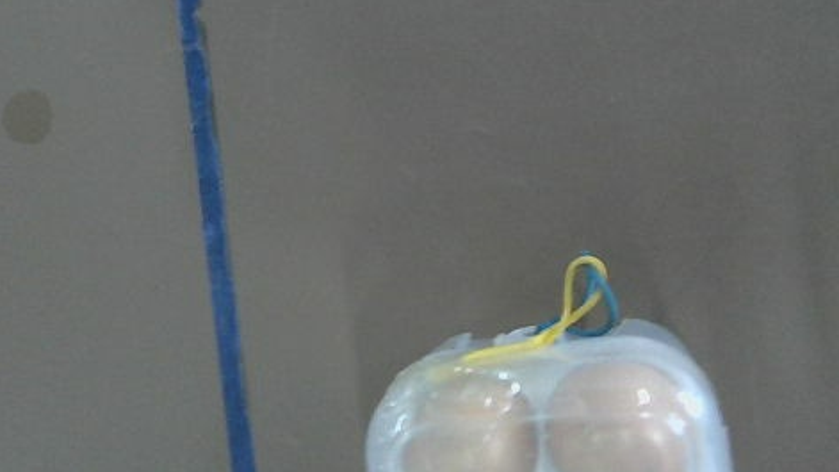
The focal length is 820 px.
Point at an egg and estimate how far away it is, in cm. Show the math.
Location: (615, 412)
Edge pixels: (549, 439), (683, 439)
Size in pixels = 683 − 549 = 134 px
True size ≈ 3.8 cm
Depth = focal length × true size ÷ size in pixels = 820 × 3.8 ÷ 134 = 23.3 cm
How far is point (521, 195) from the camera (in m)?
0.29
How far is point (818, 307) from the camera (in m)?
0.27
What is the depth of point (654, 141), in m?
0.28
